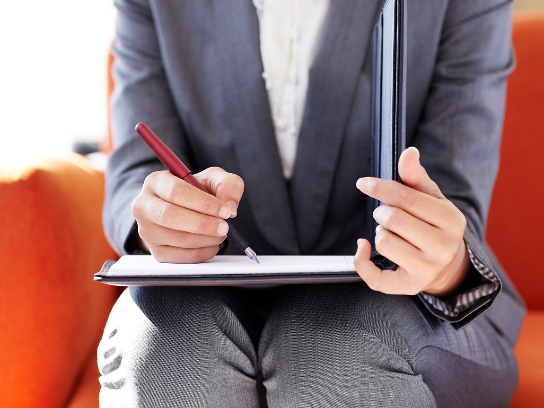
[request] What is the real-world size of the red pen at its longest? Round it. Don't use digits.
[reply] sixteen centimetres
